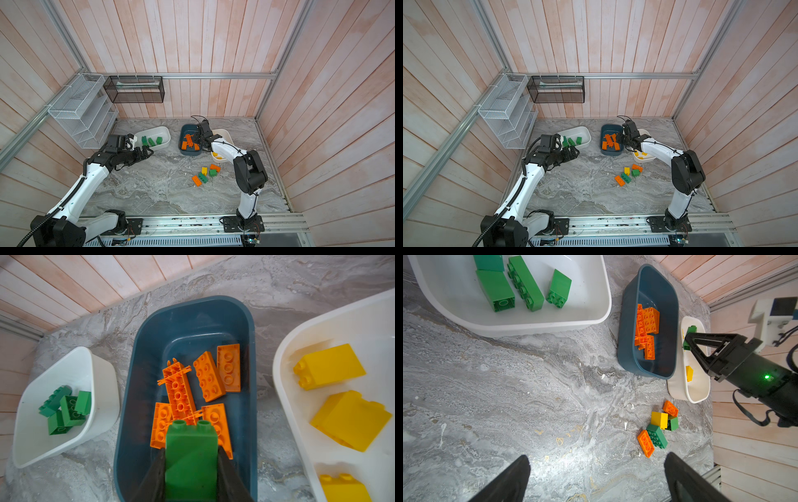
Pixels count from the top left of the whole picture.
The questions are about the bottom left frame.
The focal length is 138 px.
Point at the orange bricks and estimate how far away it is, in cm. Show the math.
Pixel: (209, 379)
Edges: (200, 356), (216, 398)
Size in the image = sqrt((216 - 200)^2 + (398 - 356)^2) = 45 px
True size ≈ 6.3 cm
Distance from the camera = focal length * true size / size in the image = 138 * 6.3 / 45 = 19.3 cm
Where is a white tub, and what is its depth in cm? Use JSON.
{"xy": [70, 366], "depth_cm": 29.9}
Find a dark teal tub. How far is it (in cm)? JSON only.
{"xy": [192, 325], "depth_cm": 22.2}
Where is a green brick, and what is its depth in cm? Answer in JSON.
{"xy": [191, 460], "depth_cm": 8.1}
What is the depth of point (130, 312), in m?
0.331
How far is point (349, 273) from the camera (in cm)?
17.7
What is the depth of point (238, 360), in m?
0.190
